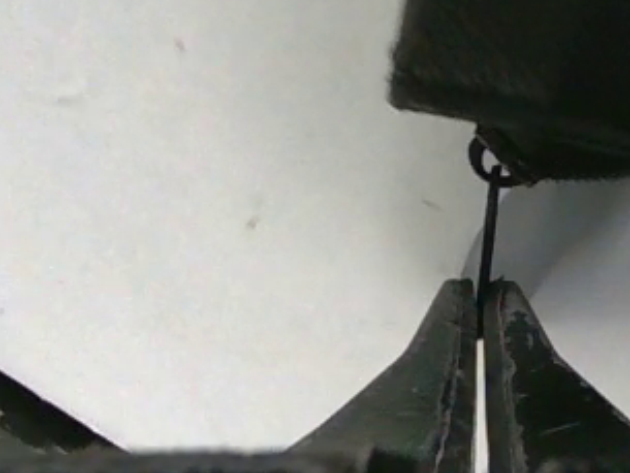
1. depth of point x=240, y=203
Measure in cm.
15.8 cm.
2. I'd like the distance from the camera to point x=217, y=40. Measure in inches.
6.1 in.
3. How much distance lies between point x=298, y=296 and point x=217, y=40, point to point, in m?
0.046 m.
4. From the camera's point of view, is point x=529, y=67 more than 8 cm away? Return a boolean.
True
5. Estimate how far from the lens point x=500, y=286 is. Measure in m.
0.137 m.
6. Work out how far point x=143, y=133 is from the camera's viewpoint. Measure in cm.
16.1 cm.
